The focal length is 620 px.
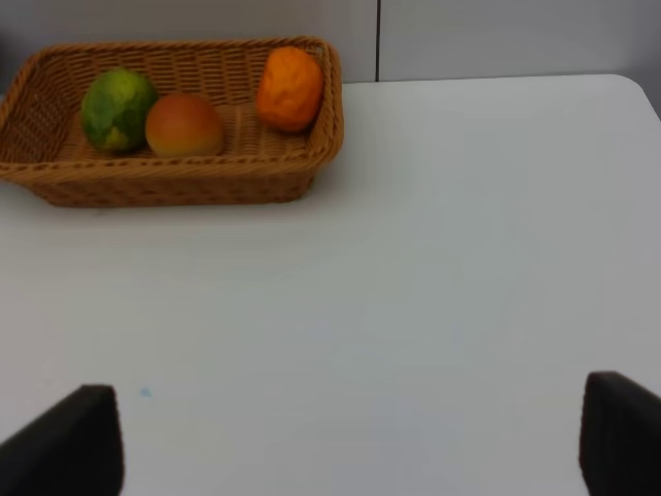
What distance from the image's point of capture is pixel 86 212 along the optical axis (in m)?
0.556

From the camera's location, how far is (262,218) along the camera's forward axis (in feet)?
1.770

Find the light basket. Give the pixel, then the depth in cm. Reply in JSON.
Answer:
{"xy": [165, 180], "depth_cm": 50.4}

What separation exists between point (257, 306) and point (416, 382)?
0.438 ft

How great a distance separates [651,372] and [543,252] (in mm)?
119

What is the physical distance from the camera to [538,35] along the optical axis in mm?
628

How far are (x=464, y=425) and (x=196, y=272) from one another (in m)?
0.237

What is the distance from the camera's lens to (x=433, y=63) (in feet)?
2.137

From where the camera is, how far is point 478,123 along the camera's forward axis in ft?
2.017

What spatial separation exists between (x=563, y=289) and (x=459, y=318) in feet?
0.274

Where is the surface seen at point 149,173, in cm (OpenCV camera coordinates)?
(-13.9, -6.1, 48.3)

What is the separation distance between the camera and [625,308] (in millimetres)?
453

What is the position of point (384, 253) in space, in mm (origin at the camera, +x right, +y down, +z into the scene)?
(45, 1, 503)

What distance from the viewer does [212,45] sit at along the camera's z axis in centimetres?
60.4

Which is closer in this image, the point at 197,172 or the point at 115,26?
the point at 197,172

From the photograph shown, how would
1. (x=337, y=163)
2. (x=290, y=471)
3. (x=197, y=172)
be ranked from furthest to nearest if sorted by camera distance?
1. (x=337, y=163)
2. (x=197, y=172)
3. (x=290, y=471)

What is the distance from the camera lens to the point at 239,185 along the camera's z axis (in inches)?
20.33

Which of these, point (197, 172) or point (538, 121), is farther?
point (538, 121)
